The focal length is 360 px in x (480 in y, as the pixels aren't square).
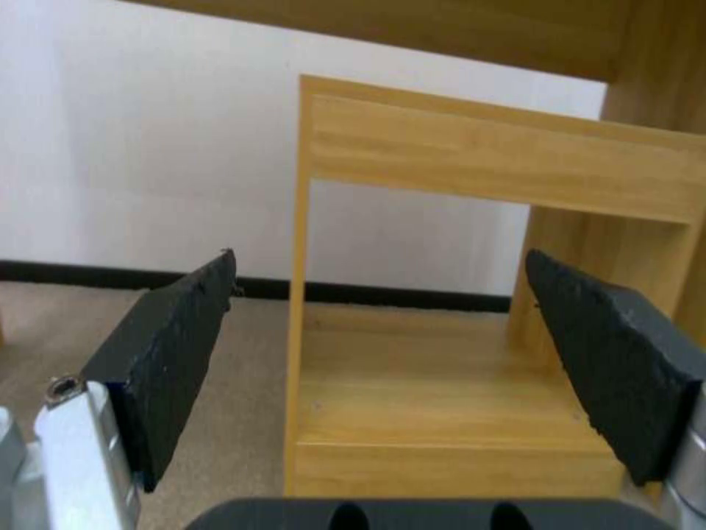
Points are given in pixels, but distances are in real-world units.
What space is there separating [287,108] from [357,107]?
0.603 metres

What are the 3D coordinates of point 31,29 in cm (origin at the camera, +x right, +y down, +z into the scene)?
(-76.5, -42.1, 84.5)

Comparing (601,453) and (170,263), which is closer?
(601,453)

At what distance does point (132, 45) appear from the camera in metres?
0.867

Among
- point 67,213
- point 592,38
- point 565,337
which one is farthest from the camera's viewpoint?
point 67,213

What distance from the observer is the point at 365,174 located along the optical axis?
394 millimetres

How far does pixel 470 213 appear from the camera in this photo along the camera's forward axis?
1.017 metres

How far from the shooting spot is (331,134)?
1.252ft

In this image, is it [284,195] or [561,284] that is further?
[284,195]

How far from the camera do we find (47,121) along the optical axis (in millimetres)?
891

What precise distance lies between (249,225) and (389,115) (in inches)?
27.06

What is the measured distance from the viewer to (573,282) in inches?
3.98

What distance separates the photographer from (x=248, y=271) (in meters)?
1.011

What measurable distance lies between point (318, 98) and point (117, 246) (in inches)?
33.83

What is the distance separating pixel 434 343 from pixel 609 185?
1.262 ft

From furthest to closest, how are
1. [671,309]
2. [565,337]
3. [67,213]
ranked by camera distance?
[67,213] > [671,309] > [565,337]

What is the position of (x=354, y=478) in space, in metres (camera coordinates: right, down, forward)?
(0.001, 0.219, 0.491)

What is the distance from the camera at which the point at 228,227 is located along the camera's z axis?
38.63 inches

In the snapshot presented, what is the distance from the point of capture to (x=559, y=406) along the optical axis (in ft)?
1.975

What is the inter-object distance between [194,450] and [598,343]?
60.0 centimetres

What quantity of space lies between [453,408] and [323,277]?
0.547m

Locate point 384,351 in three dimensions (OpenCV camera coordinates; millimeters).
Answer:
(56, 120, 675)

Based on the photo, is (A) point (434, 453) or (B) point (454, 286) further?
(B) point (454, 286)
